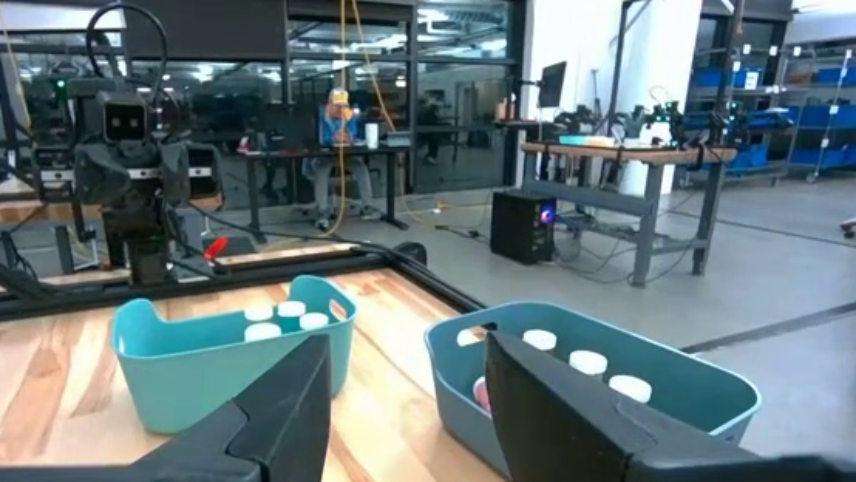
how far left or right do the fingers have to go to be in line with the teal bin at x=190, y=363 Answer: left 14.5 cm
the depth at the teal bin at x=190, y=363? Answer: 37.2 cm
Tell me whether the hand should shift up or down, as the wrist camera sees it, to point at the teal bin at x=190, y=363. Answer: down
